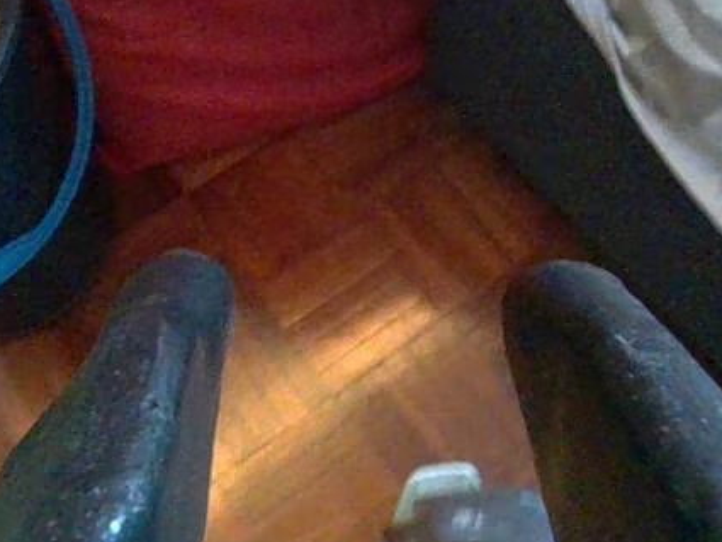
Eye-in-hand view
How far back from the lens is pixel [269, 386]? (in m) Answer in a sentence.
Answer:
In camera coordinates, pixel [269, 386] has a depth of 0.598 m.
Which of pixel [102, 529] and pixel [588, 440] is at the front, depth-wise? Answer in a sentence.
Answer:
Of pixel [588, 440] and pixel [102, 529], the one nearer the lens is pixel [102, 529].
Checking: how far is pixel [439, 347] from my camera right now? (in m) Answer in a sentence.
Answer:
The estimated depth of pixel [439, 347] from the camera is 0.608 m.
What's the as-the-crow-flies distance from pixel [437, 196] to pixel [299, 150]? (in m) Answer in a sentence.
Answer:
The straight-line distance between pixel [437, 196] and pixel [299, 150] is 0.145 m.
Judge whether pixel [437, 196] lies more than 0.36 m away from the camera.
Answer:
Yes
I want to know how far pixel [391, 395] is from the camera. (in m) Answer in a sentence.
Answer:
Seen from the camera, pixel [391, 395] lies at a depth of 0.594 m.
